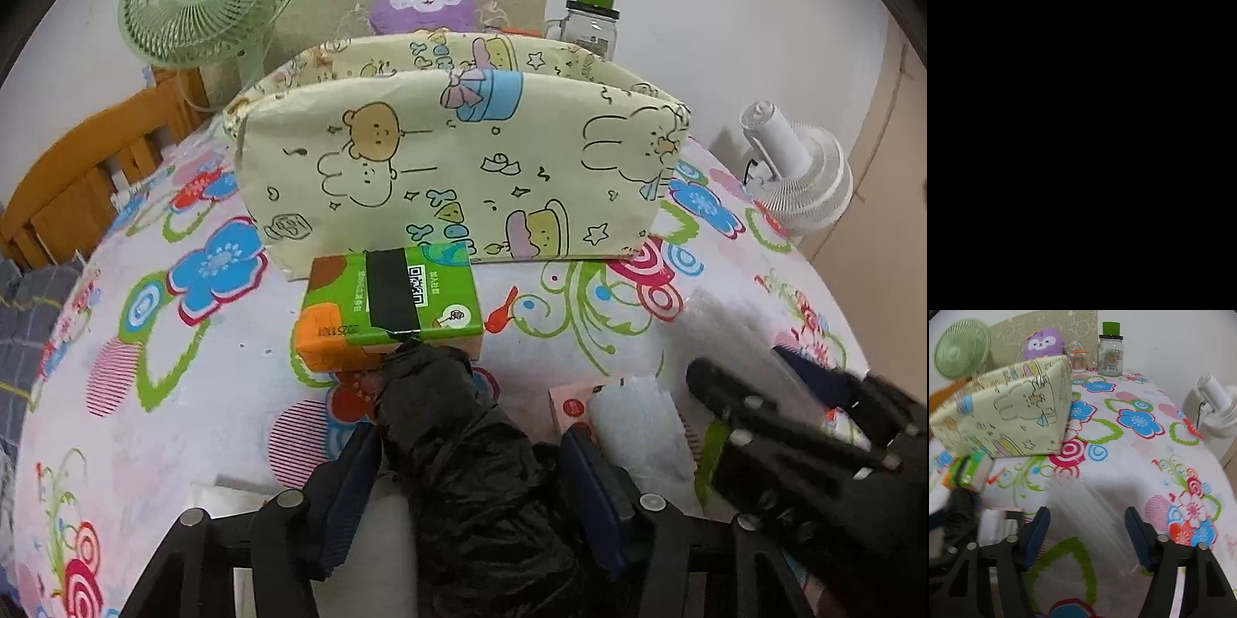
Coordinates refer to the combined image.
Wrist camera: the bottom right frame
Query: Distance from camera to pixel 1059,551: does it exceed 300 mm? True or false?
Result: false
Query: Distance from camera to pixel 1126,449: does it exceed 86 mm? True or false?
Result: true
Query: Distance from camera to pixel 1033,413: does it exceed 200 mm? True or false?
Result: false
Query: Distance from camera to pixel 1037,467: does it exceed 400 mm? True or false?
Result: false
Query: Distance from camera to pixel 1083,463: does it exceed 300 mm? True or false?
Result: false
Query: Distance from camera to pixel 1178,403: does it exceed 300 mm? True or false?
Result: true
